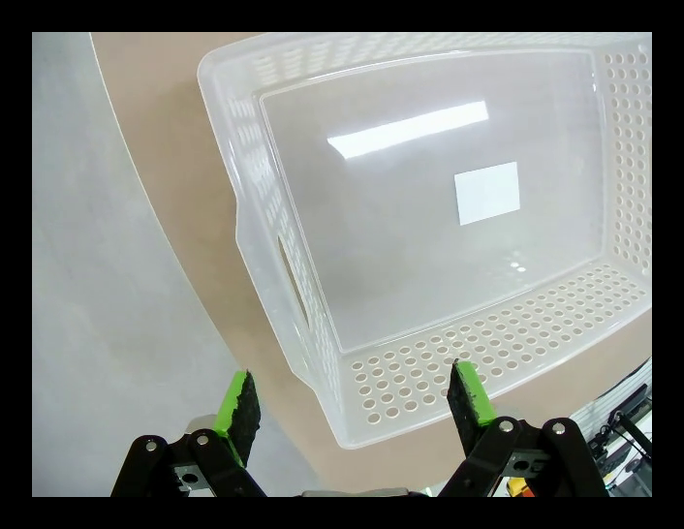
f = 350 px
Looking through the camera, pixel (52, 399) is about 117 centimetres away.
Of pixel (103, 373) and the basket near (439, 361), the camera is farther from pixel (103, 373).
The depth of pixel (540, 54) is 18 centimetres.
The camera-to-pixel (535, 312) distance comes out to 24 centimetres.
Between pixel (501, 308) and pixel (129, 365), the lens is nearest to pixel (501, 308).
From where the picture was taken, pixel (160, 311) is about 109 centimetres away.
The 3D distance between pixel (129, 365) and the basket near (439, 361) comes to 132 centimetres.
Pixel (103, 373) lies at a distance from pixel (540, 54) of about 157 centimetres.
